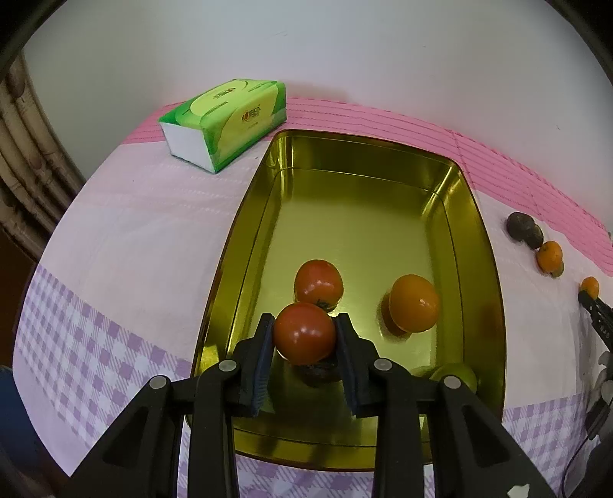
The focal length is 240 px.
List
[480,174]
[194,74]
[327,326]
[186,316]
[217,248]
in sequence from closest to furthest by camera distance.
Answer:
[327,326], [186,316], [217,248], [480,174], [194,74]

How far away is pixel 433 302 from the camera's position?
13.1cm

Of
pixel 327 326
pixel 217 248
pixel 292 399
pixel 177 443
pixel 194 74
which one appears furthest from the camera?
pixel 194 74

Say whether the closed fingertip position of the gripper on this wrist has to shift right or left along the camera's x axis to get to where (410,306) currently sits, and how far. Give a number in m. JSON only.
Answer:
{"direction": "right", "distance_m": 0.065}

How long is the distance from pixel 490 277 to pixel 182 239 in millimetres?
247

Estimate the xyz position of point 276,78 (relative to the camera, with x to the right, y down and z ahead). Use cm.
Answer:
(-4.9, -30.0, 30.7)

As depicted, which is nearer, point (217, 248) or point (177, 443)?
point (177, 443)

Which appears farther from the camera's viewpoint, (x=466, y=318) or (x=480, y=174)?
(x=480, y=174)

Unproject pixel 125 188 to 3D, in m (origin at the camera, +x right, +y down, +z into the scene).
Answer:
(-0.230, -0.091, 0.229)

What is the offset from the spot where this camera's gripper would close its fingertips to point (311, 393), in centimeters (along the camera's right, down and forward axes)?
(0.4, 5.0, 0.4)

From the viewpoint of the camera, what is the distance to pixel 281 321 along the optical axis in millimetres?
108

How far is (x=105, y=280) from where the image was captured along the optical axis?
168 millimetres

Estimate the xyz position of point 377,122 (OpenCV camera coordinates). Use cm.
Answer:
(10.4, -19.8, 29.1)

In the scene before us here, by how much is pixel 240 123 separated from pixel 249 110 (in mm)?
20

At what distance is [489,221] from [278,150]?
9.44 inches

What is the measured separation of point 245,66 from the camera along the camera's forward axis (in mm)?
290

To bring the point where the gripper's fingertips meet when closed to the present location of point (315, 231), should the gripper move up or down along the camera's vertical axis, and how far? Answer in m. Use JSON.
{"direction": "up", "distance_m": 0.057}

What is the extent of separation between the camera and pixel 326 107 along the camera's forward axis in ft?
1.013

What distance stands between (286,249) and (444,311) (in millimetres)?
135

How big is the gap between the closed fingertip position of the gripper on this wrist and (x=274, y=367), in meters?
0.042

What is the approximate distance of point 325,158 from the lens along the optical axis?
210mm

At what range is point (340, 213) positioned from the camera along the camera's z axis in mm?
201

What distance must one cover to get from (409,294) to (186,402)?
0.132m

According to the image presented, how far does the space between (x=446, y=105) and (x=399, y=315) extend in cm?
34.9

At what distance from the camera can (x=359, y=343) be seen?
93mm

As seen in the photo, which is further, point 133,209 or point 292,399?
point 133,209

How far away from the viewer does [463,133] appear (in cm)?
29.5
